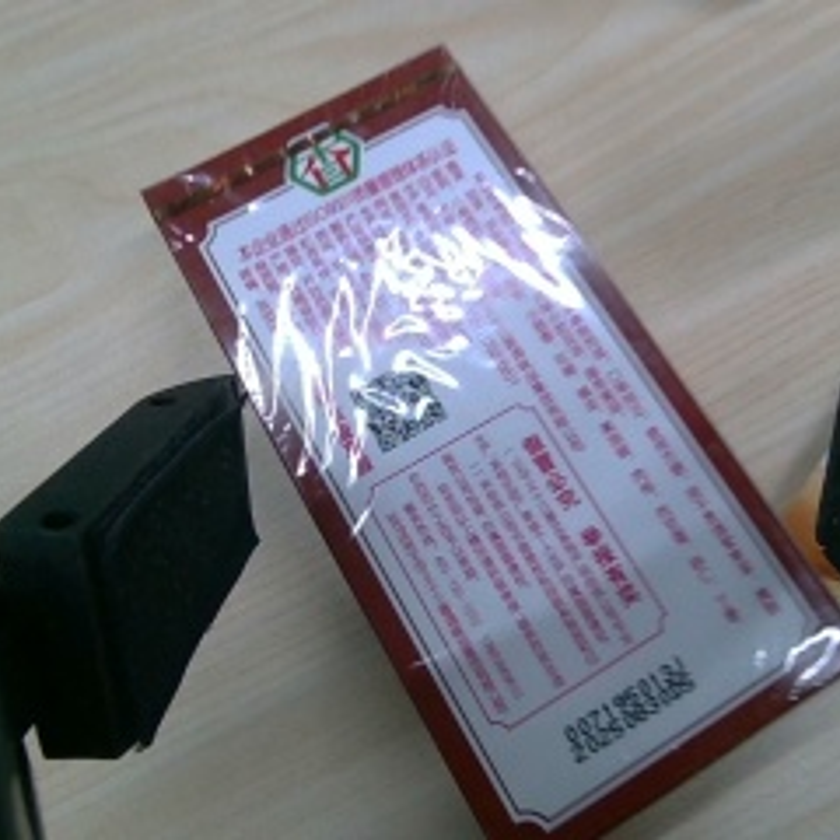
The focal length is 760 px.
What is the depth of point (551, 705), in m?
0.103
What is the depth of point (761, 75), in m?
0.157
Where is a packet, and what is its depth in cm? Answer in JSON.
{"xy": [600, 603], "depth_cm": 10.6}
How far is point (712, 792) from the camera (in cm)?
12.0
